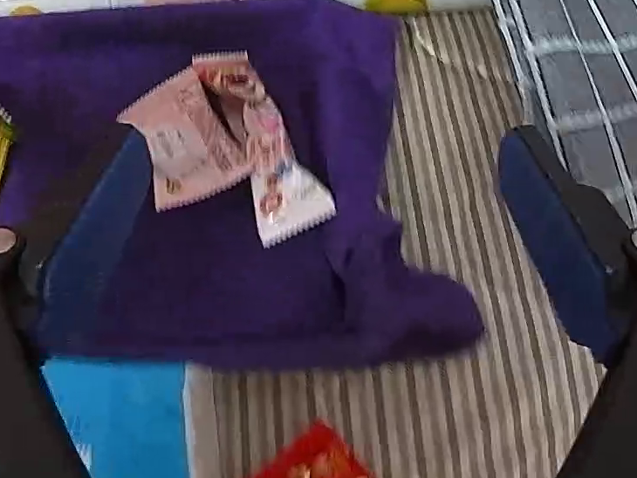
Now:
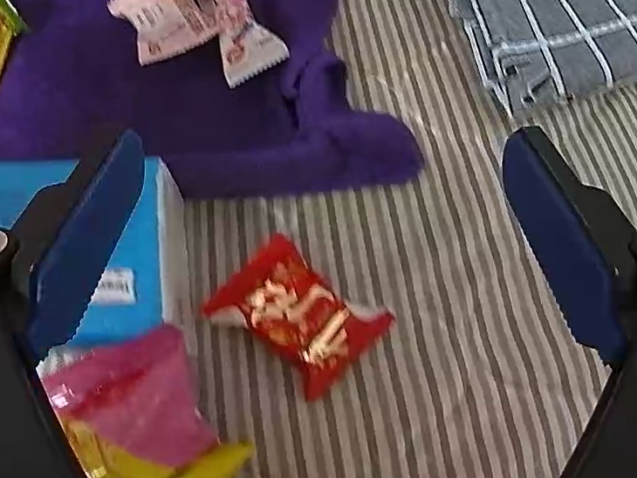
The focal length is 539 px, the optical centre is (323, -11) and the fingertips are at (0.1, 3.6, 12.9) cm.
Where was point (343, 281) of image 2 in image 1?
[386, 461]
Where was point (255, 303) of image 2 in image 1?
out of view
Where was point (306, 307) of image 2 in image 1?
out of view
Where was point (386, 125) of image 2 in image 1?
[445, 288]
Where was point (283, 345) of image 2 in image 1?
out of view
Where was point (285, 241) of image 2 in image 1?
[326, 427]
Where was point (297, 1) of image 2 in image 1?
[344, 117]
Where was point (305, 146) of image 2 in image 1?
[351, 315]
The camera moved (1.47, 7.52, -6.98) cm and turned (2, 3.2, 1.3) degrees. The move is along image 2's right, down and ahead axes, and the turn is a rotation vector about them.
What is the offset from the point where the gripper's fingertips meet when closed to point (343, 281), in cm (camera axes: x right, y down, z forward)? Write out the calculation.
In image 1: (386, 461)
Lens distortion: too large to triangulate
Estimated depth ≈ 23.5 cm
Right of the camera ≈ 1.0 cm
Down from the camera ≈ 14.2 cm
From the fingertips = (right, down, depth) − fingertips = (1.0, 14.2, 23.5) − (0.1, 3.6, 12.9) = (0.9, 10.6, 10.6) cm
Between the fingers? no
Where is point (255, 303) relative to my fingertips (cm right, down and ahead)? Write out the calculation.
In image 1: out of view, so can't triangulate
Estimated depth ≈ 20.9 cm
Right of the camera ≈ -3.0 cm
Down from the camera ≈ 14.0 cm
From the fingertips = (right, down, depth) − fingertips = (-3.0, 14.0, 20.9) − (0.1, 3.6, 12.9) = (-3.1, 10.4, 8.0) cm
Between the fingers? no
